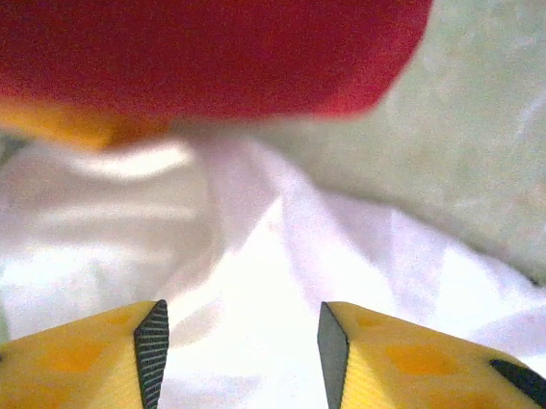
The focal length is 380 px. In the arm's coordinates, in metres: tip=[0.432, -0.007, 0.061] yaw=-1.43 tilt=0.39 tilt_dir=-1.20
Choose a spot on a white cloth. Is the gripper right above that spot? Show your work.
White cloth: at (206, 225)
Spot straight below the gripper: (193, 210)
Error right in the image ≈ 0.005 m
Error up in the image ≈ -0.008 m
Image right, in the arm's axes = (cos(yaw), sin(yaw)) = (cos(-1.43), sin(-1.43)) = (0.140, -0.990)
Image up, in the arm's axes = (-sin(yaw), cos(yaw)) = (0.990, 0.140)
Move = error right * image right + error up * image up = 0.005 * (0.140, -0.990) + (-0.008) * (0.990, 0.140) = (-0.007, -0.006) m
Target = tip + move = (0.432, -0.007) + (-0.007, -0.006) = (0.425, -0.013) m
Distance to move = sqrt((-0.007)^2 + (-0.006)^2) = 0.009 m
Lined up (within 0.02 m)? 0.009 < 0.02, so yes
